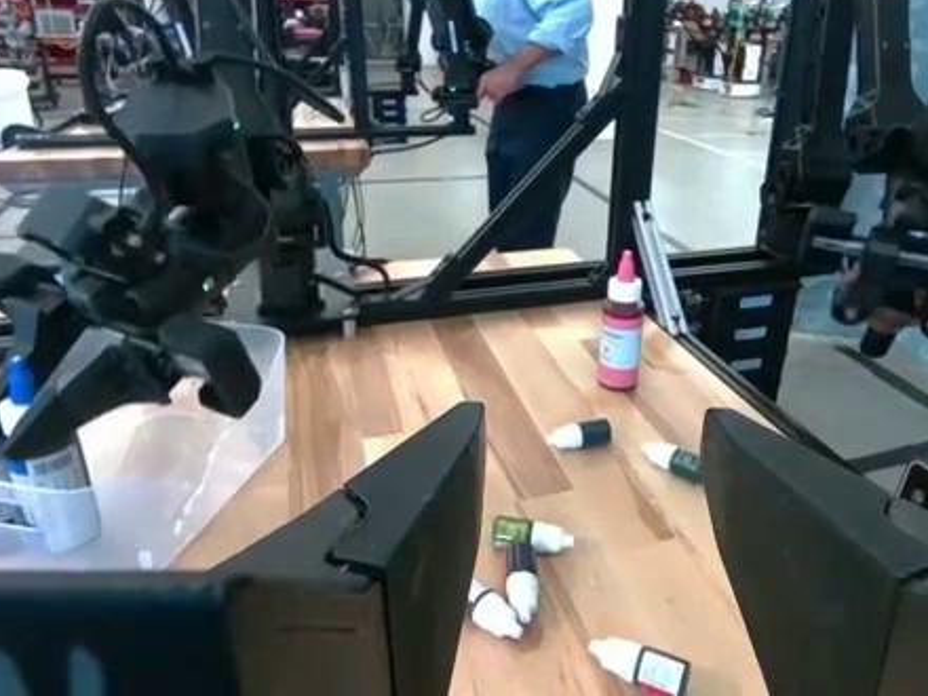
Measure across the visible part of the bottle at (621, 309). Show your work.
True size ≈ 12.1 cm
Endpoints: (617, 389), (625, 252)
Size in pixels = √((625 - 617)² + (389 - 252)²) = 137 px
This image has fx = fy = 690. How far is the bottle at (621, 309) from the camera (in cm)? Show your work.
Distance from the camera = focal length · true size / size in pixels = 690 · 12.1 / 137 = 60.9 cm
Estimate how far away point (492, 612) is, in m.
0.362
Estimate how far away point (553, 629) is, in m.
0.368
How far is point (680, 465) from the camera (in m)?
0.487
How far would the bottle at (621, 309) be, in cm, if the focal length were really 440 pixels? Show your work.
Distance from the camera = focal length · true size / size in pixels = 440 · 12.1 / 137 = 38.9 cm
